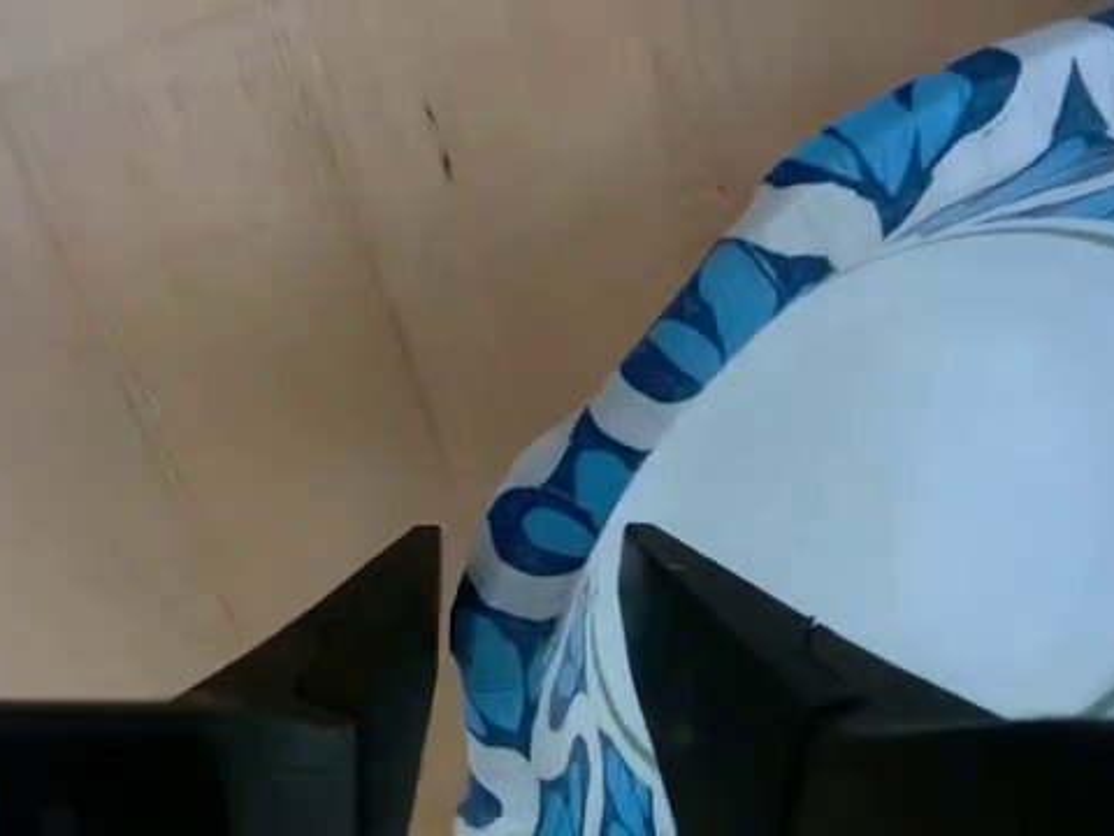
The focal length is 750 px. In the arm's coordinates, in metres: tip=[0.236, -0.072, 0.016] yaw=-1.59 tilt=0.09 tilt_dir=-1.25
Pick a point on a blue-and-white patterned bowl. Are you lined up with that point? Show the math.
Blue-and-white patterned bowl: at (1022, 159)
Where the gripper would land: (533, 556)
Error right in the picture ≈ 0.052 m
Error up in the picture ≈ 0.054 m
Picture right, in the arm's axes = (cos(yaw), sin(yaw)) = (cos(-1.59), sin(-1.59)) = (-0.019, -1.000)
Picture up, in the arm's axes = (-sin(yaw), cos(yaw)) = (1.000, -0.019)
Move = error right * picture right + error up * picture up = 0.052 * (-0.019, -1.000) + 0.054 * (1.000, -0.019) = (0.053, -0.053) m
Target = tip + move = (0.236, -0.072) + (0.053, -0.053) = (0.289, -0.125) m
Distance to move = sqrt(0.053^2 + (-0.053)^2) = 0.075 m
Lined up (within 0.02 m)? 0.075 >= 0.02, so no
